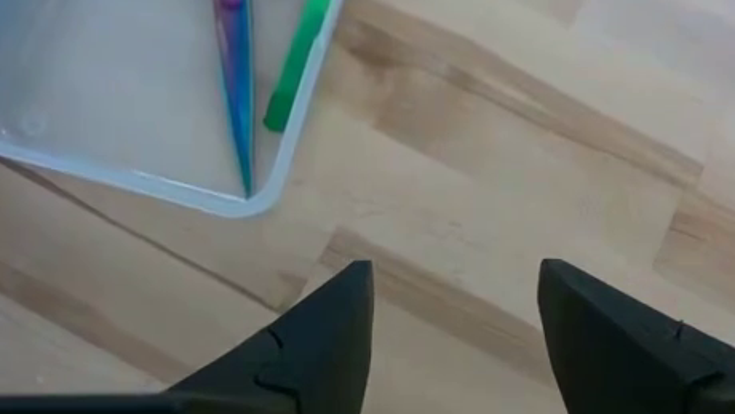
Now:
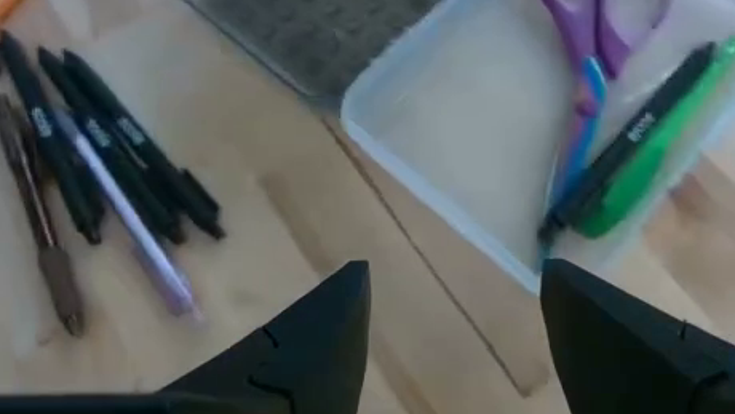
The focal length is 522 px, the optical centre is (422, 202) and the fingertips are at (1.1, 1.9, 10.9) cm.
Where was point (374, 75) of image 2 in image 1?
out of view
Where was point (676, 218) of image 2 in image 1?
[365, 72]
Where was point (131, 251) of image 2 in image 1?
out of view
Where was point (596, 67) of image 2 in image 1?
out of view
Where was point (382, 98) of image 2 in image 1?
out of view
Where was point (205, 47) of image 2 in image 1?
out of view
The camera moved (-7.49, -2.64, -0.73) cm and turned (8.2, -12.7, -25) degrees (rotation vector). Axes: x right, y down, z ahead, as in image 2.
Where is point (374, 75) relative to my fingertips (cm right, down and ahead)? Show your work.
In image 1: out of view, so can't triangulate
Depth ≈ 23.8 cm
Right of the camera = (x − centre x) × depth ÷ focal length = (374 − 422) × 23.8 ÷ 522 = -2.2 cm
Down from the camera = (y − centre y) × depth ÷ focal length = (75 − 202) × 23.8 ÷ 522 = -5.8 cm
Offset = (right, down, depth) − fingertips = (-2.2, -5.8, 23.8) − (1.1, 1.9, 10.9) = (-3.3, -7.7, 12.9) cm
Is that point where the fingertips would close? no
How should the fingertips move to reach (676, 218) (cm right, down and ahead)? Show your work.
In image 1: (365, 72)
Lens distortion: small
With the camera's turn undone = (365, 72) rotated by (-8.2, 12.7, 25) degrees = (521, 159)
Parallax in x = 521 − 676 = -155 px
Pixels from centre = 521 − 422 = 99 px
Depth = (focal length × move right − pixels from centre × move ahead) ÷ parallax = (522 × (-7.49) − 99 × (-0.73)) ÷ (-155) = (-3909.78 − (-72.27)) ÷ (-155) = -3837.51 ÷ (-155) = 24.8 cm
Right of the camera = (x − centre x) × depth ÷ focal length = (676 − 422) × 24.8 ÷ 522 = 12.1 cm
Down from the camera = (y − centre y) × depth ÷ focal length = (218 − 202) × 24.8 ÷ 522 = 0.8 cm
Offset = (right, down, depth) − fingertips = (12.1, 0.8, 24.8) − (1.1, 1.9, 10.9) = (11.0, -1.1, 13.9) cm
Is that point where the fingertips would close? no
